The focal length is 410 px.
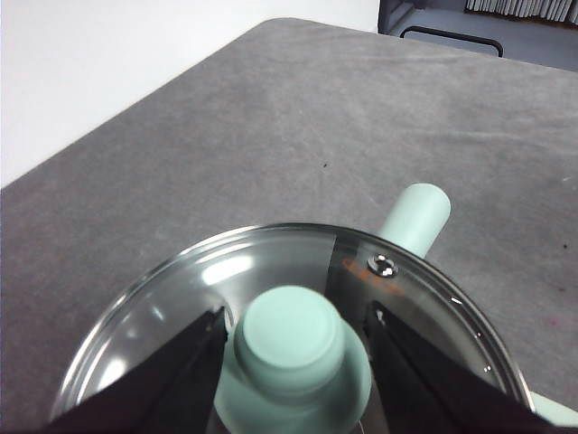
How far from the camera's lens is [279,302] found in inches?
4.59

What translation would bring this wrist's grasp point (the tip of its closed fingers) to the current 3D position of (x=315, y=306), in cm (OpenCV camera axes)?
(0.6, -0.2, -1.7)

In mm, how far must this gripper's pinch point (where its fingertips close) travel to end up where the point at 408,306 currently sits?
73

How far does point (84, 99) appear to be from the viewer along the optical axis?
19.25 inches

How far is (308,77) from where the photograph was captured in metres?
0.60

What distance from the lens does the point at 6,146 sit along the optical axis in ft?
1.41

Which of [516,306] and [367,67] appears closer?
[516,306]

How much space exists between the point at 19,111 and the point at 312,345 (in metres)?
0.46

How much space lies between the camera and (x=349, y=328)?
129mm

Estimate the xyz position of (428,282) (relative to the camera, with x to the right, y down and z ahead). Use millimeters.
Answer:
(59, 29, 183)

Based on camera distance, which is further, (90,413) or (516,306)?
(516,306)

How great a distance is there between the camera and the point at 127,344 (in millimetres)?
165

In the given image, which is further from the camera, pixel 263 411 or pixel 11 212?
pixel 11 212

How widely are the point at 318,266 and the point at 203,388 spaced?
107mm

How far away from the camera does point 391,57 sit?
2.113 feet

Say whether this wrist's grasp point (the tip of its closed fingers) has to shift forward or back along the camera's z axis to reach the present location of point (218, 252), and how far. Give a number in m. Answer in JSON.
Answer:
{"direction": "forward", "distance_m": 0.062}

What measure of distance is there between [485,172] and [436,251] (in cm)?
13.6

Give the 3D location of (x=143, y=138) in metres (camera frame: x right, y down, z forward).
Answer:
(-0.183, -0.095, 0.495)

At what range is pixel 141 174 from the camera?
44.9 cm

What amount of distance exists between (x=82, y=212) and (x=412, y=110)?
0.41 metres

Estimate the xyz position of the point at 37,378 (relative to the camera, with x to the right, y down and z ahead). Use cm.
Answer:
(-18.3, 11.4, 29.1)

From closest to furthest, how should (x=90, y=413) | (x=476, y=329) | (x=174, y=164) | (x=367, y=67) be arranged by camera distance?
1. (x=90, y=413)
2. (x=476, y=329)
3. (x=174, y=164)
4. (x=367, y=67)

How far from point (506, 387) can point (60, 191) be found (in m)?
0.43

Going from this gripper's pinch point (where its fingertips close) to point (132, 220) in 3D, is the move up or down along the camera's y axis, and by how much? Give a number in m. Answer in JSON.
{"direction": "up", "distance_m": 0.024}

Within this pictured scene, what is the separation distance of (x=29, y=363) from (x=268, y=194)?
24.6 centimetres

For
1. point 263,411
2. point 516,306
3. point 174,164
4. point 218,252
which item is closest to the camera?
point 263,411

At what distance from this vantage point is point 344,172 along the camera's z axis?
452 mm
